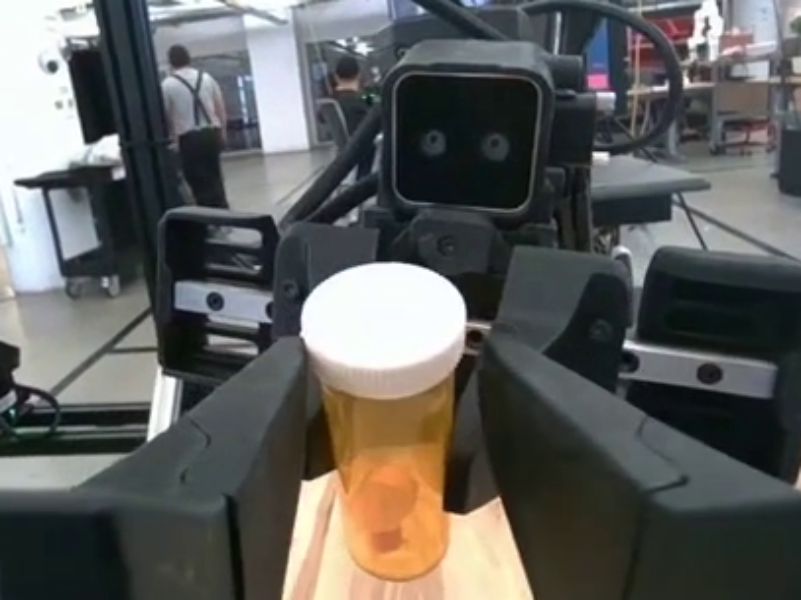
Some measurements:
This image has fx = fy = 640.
The lateral offset of the orange medicine bottle at <386, 311> from the gripper fingertips is 0.3 centimetres left.
